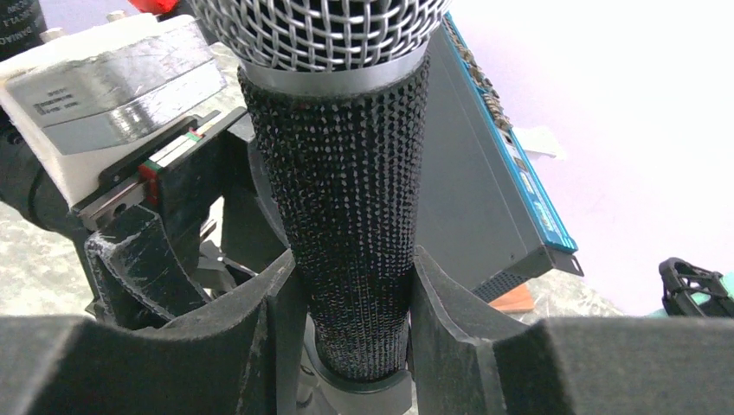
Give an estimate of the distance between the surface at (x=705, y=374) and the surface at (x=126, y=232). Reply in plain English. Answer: The distance is about 148mm.
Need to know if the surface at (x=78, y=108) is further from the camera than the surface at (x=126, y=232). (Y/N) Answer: N
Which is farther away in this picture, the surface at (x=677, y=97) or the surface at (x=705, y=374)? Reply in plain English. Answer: Farther: the surface at (x=677, y=97)
